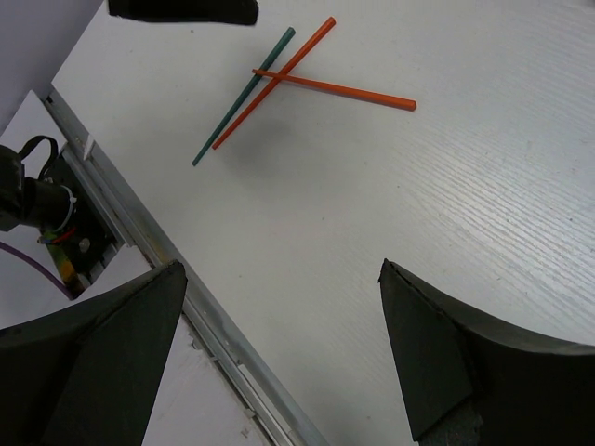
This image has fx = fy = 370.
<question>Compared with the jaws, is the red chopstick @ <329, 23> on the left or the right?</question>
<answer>I'd say right.</answer>
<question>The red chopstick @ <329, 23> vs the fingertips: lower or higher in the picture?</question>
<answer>The red chopstick @ <329, 23> is higher in the picture.</answer>
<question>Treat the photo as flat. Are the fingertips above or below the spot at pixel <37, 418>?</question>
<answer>In the photo, the fingertips are above the spot at pixel <37, 418>.</answer>
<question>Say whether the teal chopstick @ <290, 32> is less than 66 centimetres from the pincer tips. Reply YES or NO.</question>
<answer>YES.</answer>
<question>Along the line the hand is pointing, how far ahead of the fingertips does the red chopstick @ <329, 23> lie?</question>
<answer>Approx. 32 centimetres.</answer>
